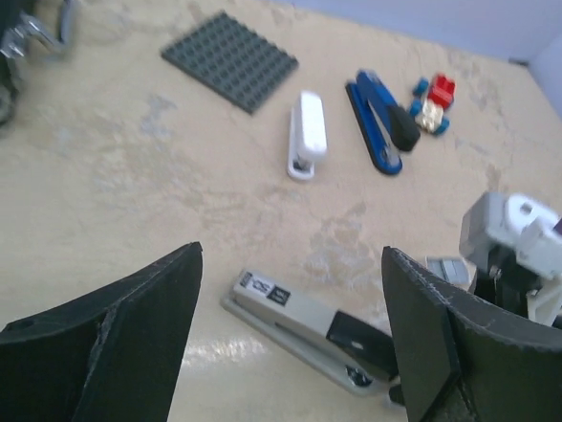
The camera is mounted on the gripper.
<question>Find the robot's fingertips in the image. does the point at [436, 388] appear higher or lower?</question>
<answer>Lower</answer>
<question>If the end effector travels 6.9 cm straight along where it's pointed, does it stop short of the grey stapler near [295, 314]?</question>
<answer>No</answer>
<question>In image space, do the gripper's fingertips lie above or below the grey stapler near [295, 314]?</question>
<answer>Above</answer>
